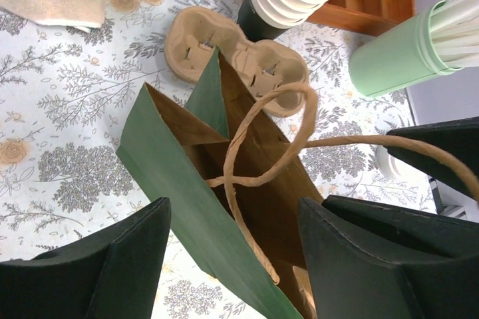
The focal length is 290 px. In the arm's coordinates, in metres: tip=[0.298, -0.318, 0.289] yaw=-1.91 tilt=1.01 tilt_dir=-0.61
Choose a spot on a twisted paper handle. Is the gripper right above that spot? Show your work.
Twisted paper handle: at (229, 183)
Going straight down, the gripper lands at: (220, 196)
Gap right in the picture ≈ -0.004 m
Gap up in the picture ≈ 0.008 m
Picture right, in the arm's axes = (cos(yaw), sin(yaw)) = (cos(-1.91), sin(-1.91)) = (-0.333, -0.943)
Picture up, in the arm's axes = (-sin(yaw), cos(yaw)) = (0.943, -0.333)
Move = gap right · picture right + gap up · picture up = -0.004 · (-0.333, -0.943) + 0.008 · (0.943, -0.333) = (0.009, 0.001) m
Target = tip + move = (0.298, -0.318) + (0.009, 0.001) = (0.307, -0.317) m
Distance to move = √(0.009² + 0.001²) = 0.009 m
Lined up (within 0.02 m)? 0.009 < 0.02, so yes
